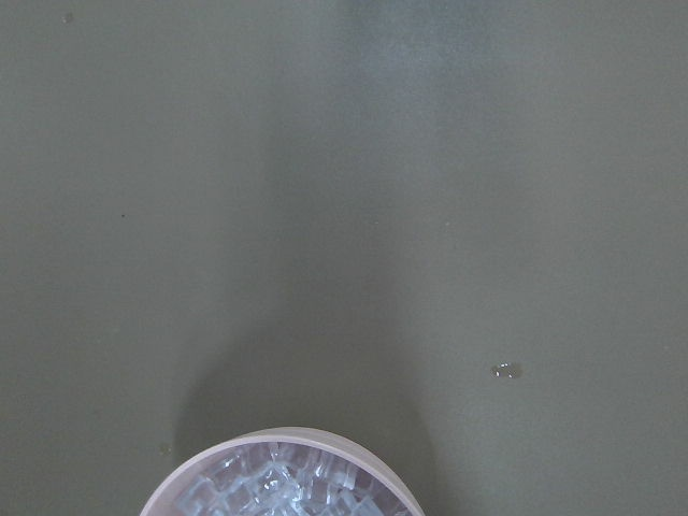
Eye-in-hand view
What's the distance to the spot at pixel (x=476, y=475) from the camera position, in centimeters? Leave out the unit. 36.4
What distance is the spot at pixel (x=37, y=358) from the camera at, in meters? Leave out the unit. 0.416
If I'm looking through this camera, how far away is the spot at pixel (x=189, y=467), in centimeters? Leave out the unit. 29.6
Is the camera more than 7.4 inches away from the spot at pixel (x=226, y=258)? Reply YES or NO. YES
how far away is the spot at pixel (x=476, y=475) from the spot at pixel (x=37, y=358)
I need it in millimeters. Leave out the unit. 366
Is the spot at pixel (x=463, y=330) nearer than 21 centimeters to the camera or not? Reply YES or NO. NO
